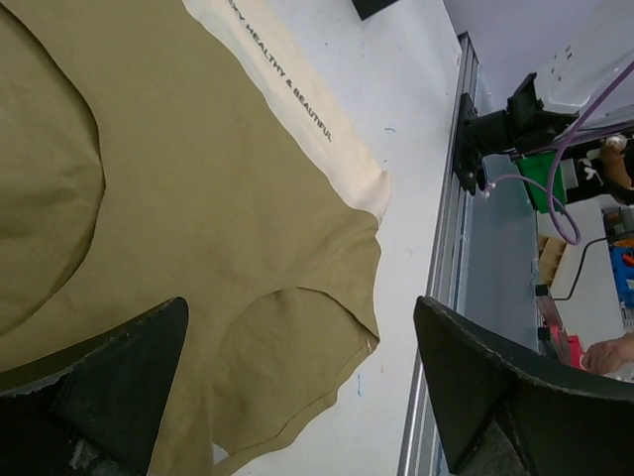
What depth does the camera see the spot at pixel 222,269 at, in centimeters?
Around 20.2cm
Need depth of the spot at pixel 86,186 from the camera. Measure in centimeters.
Around 15.6cm
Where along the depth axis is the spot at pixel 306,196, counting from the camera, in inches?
Around 10.6in
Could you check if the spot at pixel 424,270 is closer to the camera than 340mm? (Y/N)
N
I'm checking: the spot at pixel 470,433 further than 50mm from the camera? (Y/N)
Y
